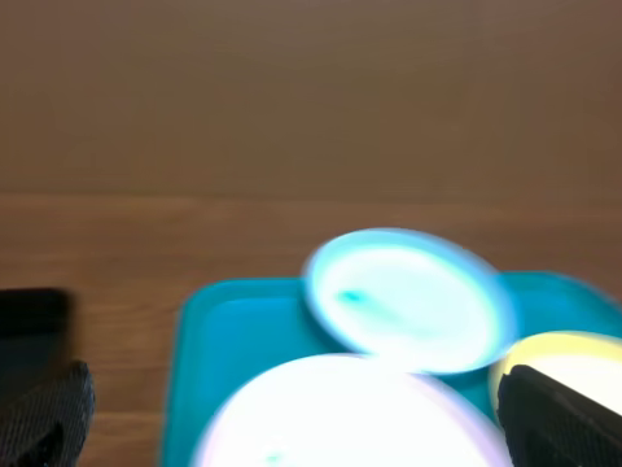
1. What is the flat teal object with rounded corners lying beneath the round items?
It looks like a teal tray.
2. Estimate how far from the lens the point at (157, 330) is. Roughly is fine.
0.36 m
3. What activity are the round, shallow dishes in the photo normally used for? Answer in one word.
Eating
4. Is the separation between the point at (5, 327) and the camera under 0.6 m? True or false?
true
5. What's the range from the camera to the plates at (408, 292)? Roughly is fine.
0.42 m
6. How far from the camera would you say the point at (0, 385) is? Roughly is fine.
0.29 m
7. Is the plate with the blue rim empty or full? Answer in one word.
Empty
